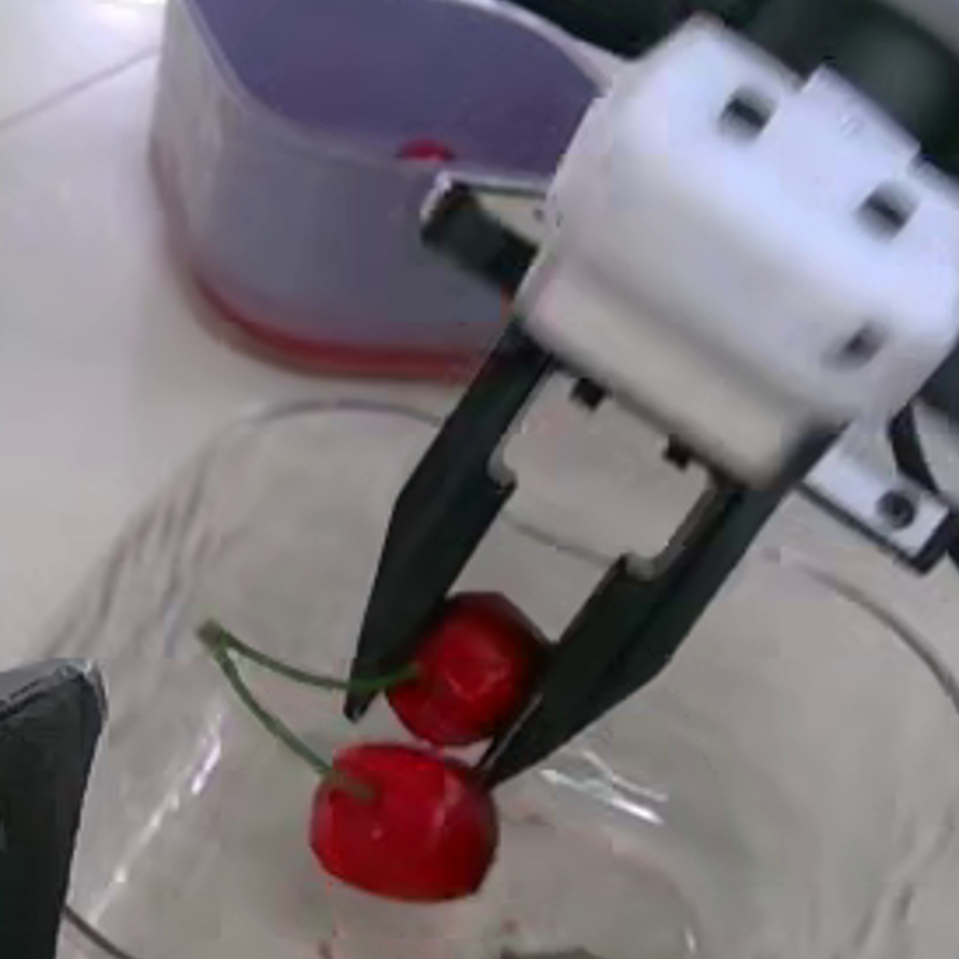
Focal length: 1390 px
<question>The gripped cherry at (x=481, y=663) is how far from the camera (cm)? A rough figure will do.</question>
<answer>24</answer>
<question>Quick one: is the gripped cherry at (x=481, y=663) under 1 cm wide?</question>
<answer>no</answer>
